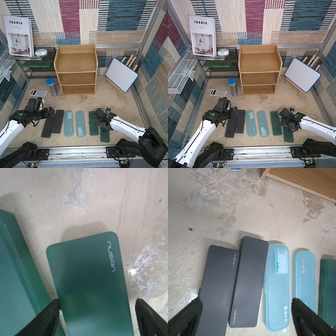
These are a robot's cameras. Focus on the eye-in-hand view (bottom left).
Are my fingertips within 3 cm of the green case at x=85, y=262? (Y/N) N
